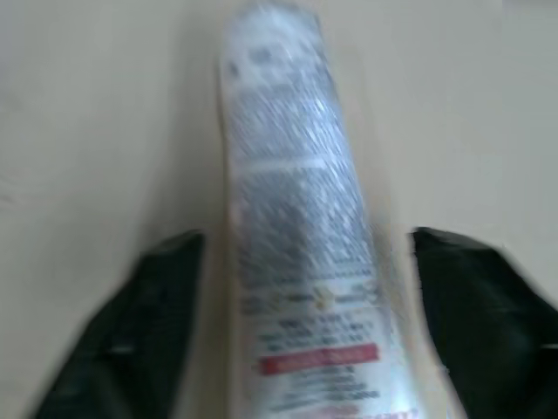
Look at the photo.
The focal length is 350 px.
1. How far does the tube located at (x=291, y=201) lie from the point of view of this shot, in centimeters? A rough figure will do. Number only.
11
2. Tell which is farther away: the surface at (x=391, y=214) or the surface at (x=286, y=358).
surface at (x=391, y=214)
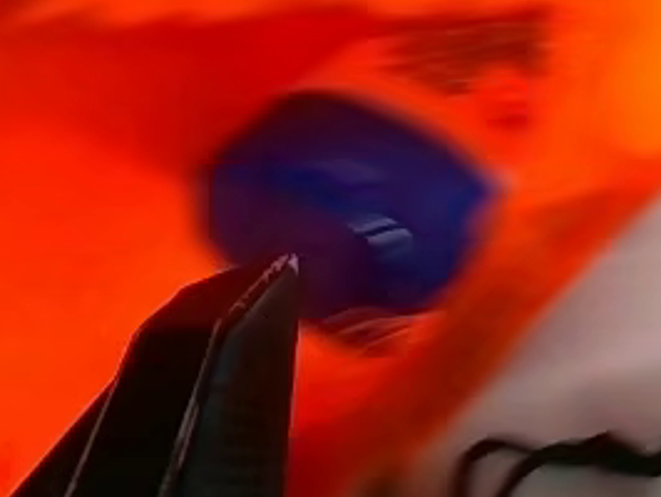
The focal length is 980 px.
3. How far does the surface at (x=279, y=369) lie from the point of view of this shot, in centimeters? A rough figure will do. Number only.
10
4. Tell which is farther away: the surface at (x=416, y=147) or the surface at (x=214, y=306).
surface at (x=416, y=147)
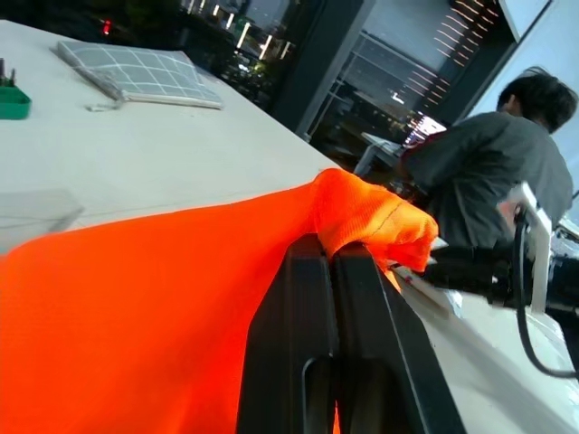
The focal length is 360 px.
5. How far does the person located at (x=488, y=177) lie from the point of view of this shot, in centimeters? A rough figure will do. Number only.
89
6. Tell which is farther away: the surface at (x=527, y=157) or the surface at (x=369, y=228).
surface at (x=527, y=157)
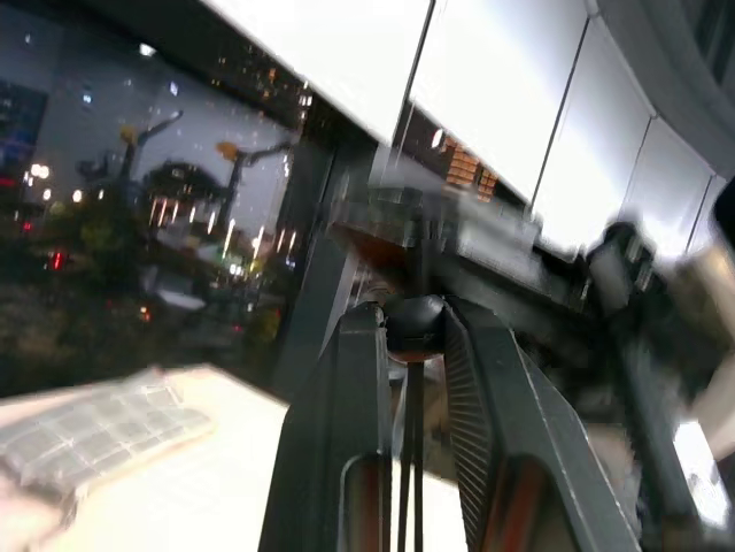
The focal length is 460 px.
7. How far does the small dark round bead located at (x=414, y=326) lie from the point of view of this shot, in centimeters? A rough figure will do. Number only.
10
8. Tell which is farther away: the surface at (x=625, y=319) or the surface at (x=78, y=495).
surface at (x=78, y=495)
